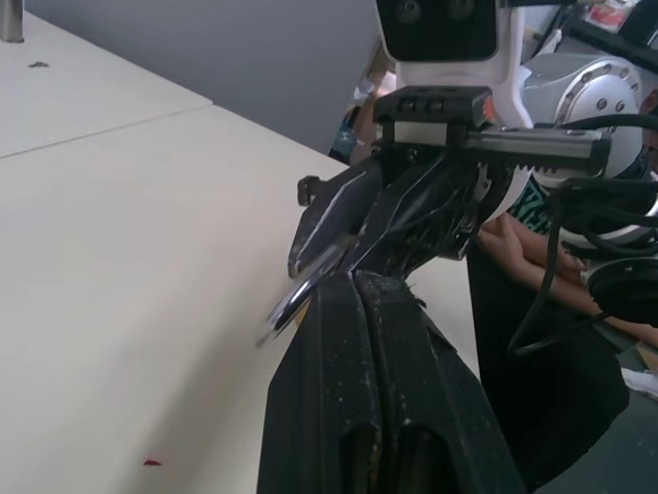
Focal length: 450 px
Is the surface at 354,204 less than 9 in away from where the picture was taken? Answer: Yes.
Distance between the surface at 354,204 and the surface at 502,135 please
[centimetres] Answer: 5.2 cm.
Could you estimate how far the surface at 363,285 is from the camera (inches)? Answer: 3.4 in.
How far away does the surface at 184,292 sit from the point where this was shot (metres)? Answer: 0.264 m.
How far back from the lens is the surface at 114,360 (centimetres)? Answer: 20.7 cm.
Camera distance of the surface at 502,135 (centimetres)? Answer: 13.8 cm.
